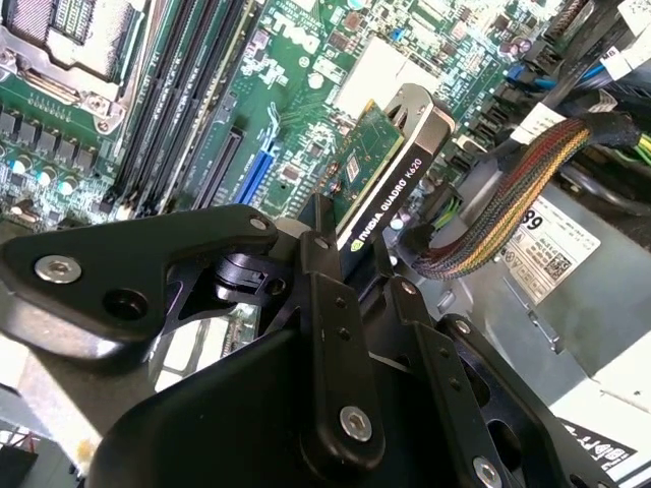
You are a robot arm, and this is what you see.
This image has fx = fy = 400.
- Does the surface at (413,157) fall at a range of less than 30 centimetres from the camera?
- yes
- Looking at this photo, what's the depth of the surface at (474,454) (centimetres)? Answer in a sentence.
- Its depth is about 6.7 centimetres.
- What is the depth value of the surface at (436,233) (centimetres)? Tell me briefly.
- About 24.0 centimetres.
